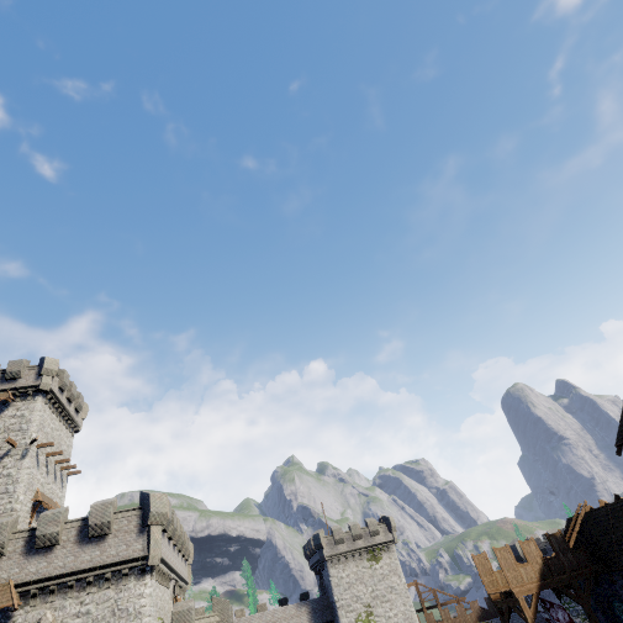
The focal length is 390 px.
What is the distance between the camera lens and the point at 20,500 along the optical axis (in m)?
30.6

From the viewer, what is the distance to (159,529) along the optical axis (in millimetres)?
26094

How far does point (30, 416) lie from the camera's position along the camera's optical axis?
34051mm

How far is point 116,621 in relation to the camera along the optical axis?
76.5ft

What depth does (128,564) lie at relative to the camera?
24674mm

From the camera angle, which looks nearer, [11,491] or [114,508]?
[114,508]

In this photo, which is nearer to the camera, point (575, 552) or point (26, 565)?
point (26, 565)

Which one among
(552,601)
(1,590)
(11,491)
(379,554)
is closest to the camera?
(1,590)

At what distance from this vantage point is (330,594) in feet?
178

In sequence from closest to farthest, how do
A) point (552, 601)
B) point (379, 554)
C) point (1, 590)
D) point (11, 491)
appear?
point (1, 590)
point (552, 601)
point (11, 491)
point (379, 554)

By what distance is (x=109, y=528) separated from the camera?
25.1 m

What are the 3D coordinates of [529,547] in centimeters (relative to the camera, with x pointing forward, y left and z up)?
(2759, -1371, -1483)

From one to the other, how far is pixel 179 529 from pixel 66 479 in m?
15.5

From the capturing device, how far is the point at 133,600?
78.6 feet

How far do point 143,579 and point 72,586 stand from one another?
4.05 m

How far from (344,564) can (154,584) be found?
36.5 meters

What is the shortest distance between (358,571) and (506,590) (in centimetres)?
3295

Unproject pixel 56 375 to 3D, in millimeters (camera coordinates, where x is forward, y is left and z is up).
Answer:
(36626, 24593, -5984)

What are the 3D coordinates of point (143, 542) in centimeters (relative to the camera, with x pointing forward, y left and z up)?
(2533, 1071, -1434)

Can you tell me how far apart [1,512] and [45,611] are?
10.9 m

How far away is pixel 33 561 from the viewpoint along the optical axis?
23813 millimetres

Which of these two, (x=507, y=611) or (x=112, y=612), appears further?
(x=507, y=611)

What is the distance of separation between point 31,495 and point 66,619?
526 inches
